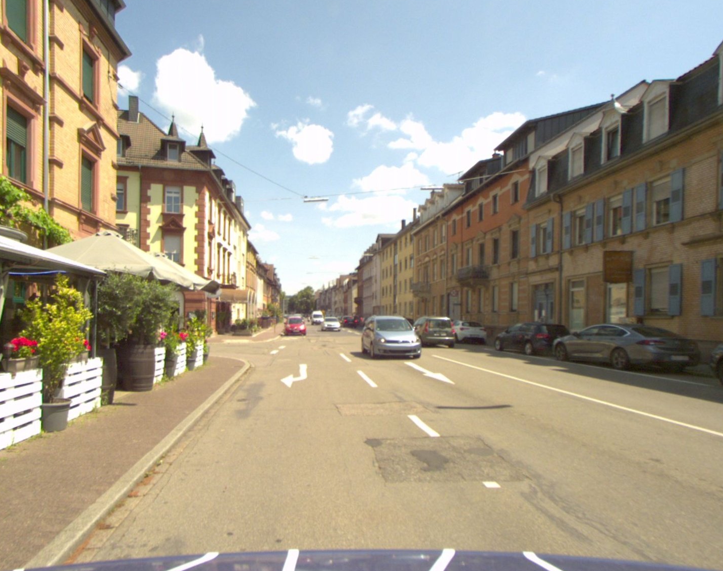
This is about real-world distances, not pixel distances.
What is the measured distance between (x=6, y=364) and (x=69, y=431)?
1728 millimetres

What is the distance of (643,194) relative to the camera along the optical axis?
2005 cm

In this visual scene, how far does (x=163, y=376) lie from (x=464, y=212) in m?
32.8

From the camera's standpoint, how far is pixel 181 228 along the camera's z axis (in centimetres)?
2931

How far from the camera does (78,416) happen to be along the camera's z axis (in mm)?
6121

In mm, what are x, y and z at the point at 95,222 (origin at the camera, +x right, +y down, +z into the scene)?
(-8480, -2022, 13643)

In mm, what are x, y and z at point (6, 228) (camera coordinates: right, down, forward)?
(-8011, -1297, 9357)

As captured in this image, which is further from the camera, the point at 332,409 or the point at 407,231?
the point at 407,231

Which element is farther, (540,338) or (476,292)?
(476,292)

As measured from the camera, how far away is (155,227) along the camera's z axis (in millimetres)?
28769

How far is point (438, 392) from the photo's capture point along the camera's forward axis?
1034 centimetres

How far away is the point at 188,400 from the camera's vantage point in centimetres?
852

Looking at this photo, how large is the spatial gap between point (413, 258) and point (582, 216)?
1202 inches

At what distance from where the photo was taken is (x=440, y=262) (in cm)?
4463

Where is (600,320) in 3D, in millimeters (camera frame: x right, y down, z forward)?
(10370, 1671, 22275)

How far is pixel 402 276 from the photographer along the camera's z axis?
6070 centimetres

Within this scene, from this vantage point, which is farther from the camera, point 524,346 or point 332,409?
point 524,346

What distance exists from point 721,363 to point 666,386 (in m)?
1.33

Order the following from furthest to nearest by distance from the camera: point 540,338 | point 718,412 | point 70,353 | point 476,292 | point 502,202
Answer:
point 476,292, point 502,202, point 540,338, point 718,412, point 70,353

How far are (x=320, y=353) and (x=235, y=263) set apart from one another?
2864 cm

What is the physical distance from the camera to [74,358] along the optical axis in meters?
5.62

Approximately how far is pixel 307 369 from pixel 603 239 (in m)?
15.2

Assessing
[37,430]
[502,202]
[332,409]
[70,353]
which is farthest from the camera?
[502,202]
